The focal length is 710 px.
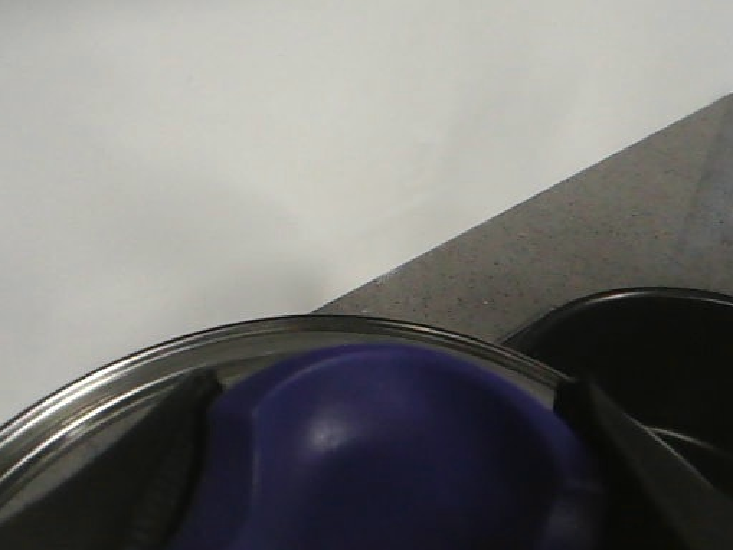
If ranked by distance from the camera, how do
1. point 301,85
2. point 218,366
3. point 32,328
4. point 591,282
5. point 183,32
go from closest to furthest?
point 218,366, point 183,32, point 32,328, point 301,85, point 591,282

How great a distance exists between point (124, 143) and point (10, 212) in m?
0.056

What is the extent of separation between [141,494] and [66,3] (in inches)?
9.67

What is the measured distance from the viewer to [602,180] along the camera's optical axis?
621 millimetres

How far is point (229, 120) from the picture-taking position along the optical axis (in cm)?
36.0

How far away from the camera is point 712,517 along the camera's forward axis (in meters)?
0.081

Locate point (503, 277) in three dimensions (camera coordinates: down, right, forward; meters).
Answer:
(0.002, 0.101, 0.522)

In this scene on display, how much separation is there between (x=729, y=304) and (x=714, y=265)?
0.864 feet

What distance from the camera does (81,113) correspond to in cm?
30.9

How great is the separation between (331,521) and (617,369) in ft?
0.855

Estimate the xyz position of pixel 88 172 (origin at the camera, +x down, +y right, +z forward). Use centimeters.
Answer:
(-4.7, -12.6, 32.5)

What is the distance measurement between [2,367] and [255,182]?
152 mm

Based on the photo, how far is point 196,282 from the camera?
0.405 meters

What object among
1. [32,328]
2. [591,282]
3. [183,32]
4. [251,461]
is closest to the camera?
[251,461]

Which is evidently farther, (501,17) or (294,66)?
(501,17)

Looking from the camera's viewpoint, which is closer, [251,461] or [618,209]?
[251,461]

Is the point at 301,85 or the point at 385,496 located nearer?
the point at 385,496

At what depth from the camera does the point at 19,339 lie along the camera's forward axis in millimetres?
350

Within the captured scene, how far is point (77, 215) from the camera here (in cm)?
33.4

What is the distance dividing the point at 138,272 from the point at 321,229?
12.1 cm

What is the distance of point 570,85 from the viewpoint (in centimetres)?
55.1

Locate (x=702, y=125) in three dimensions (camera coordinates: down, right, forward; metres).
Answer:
(-0.150, 0.338, 0.699)

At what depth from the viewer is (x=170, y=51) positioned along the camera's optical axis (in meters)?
0.319
